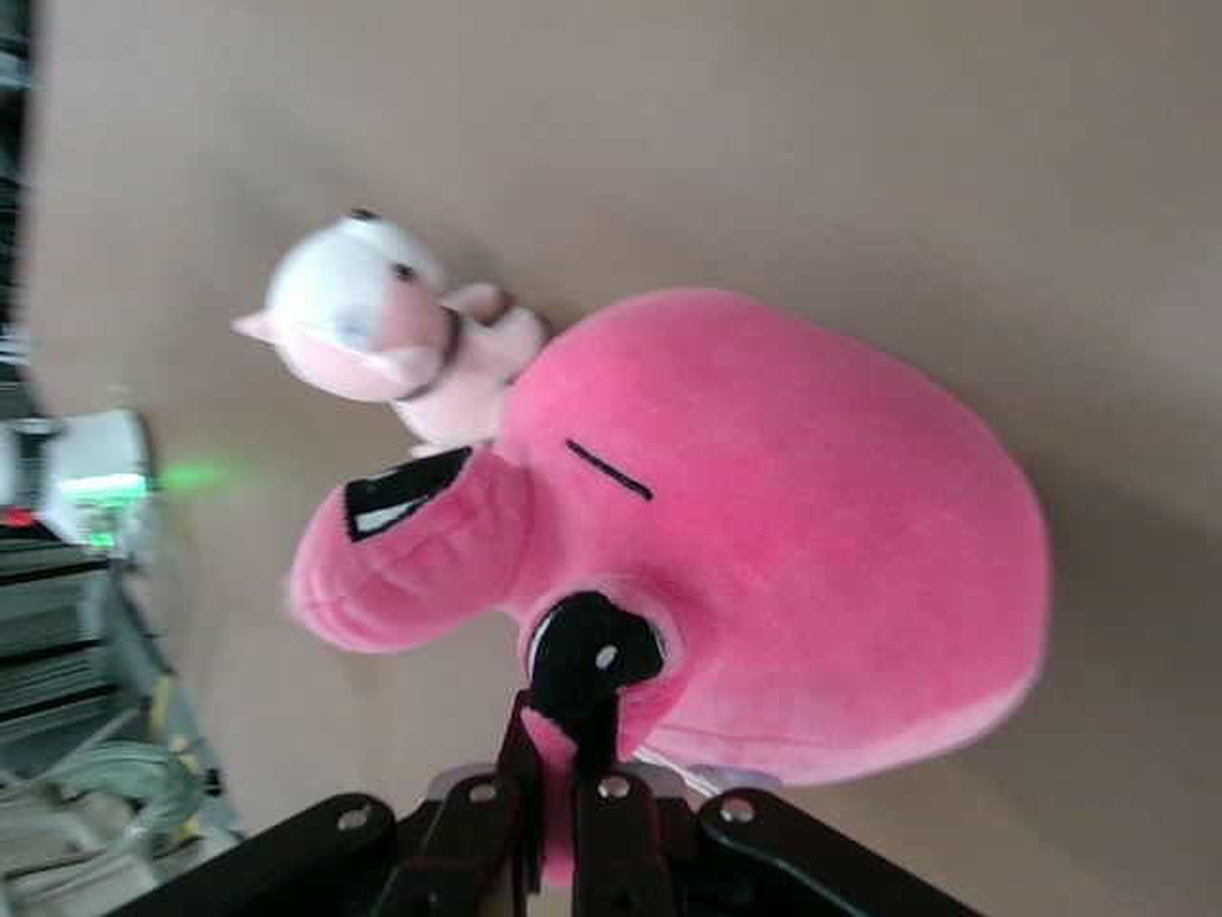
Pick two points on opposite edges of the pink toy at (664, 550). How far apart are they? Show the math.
Real span ≈ 14.0 cm
Edges: (534, 361), (822, 780)
Span in the image = √((822 - 534)² + (780 - 361)²) = 508 px
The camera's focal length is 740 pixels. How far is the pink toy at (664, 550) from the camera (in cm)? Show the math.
Distance = focal length × real span / span in the image = 740 × 14.0 / 508 = 20.4 cm
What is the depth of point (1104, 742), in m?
0.33
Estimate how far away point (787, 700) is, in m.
0.18
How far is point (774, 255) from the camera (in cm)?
41.6
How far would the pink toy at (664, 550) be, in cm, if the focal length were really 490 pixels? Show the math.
Distance = focal length × real span / span in the image = 490 × 14.0 / 508 = 13.5 cm
